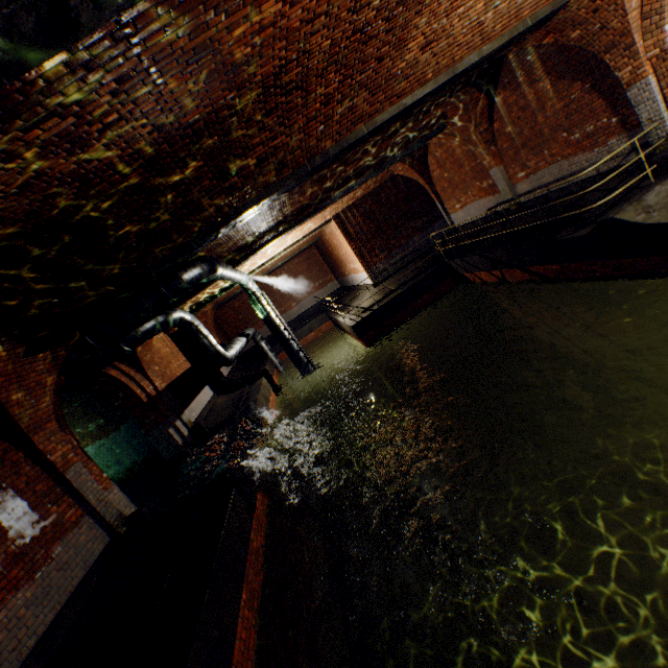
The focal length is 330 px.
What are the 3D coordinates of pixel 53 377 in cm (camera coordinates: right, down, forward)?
(-563, 87, 671)

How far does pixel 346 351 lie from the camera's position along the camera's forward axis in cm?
2478

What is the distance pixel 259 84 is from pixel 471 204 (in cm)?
1307

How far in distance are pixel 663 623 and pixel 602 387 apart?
18.7 ft

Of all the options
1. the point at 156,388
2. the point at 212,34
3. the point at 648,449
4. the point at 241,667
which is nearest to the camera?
the point at 212,34

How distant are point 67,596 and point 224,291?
12.2 m

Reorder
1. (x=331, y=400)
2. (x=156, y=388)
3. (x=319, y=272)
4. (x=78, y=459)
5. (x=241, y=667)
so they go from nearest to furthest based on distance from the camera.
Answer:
1. (x=241, y=667)
2. (x=78, y=459)
3. (x=156, y=388)
4. (x=331, y=400)
5. (x=319, y=272)

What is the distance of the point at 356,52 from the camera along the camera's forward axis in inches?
171

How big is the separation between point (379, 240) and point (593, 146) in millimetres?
8874

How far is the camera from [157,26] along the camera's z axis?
6.96 feet

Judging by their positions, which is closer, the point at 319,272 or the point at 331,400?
the point at 331,400

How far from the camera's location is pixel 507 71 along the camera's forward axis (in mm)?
9539

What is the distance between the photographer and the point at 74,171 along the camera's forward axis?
10.4 feet

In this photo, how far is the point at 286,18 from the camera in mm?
2986

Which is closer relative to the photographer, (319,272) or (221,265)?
(221,265)

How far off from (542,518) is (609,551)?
1.36m

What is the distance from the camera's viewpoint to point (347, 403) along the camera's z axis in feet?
68.8

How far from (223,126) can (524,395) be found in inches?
485

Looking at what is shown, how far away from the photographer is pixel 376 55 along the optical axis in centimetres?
467

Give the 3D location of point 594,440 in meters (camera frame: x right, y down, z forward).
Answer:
(6.97, 2.86, 8.94)

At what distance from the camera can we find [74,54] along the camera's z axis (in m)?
1.92

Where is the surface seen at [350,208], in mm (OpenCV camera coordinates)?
(773, -6007, 15953)
